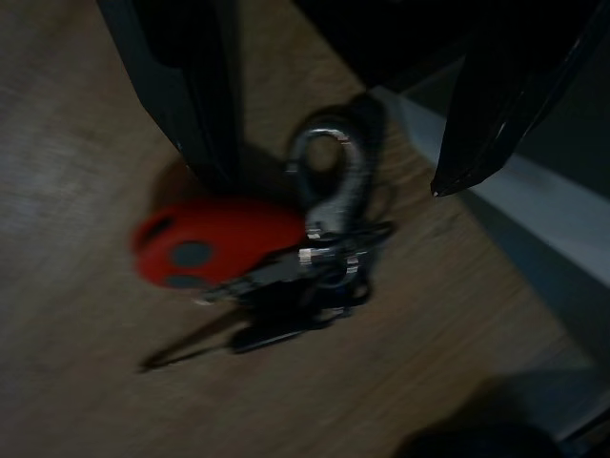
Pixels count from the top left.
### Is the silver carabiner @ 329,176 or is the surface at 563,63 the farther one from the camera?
Of the pair the silver carabiner @ 329,176 and the surface at 563,63, the one farther out is the silver carabiner @ 329,176.

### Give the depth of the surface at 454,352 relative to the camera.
The estimated depth of the surface at 454,352 from the camera is 21.1 cm.

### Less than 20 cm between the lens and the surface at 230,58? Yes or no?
Yes

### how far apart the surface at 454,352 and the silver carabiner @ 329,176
The distance separating the surface at 454,352 and the silver carabiner @ 329,176 is roughly 14.7 cm.

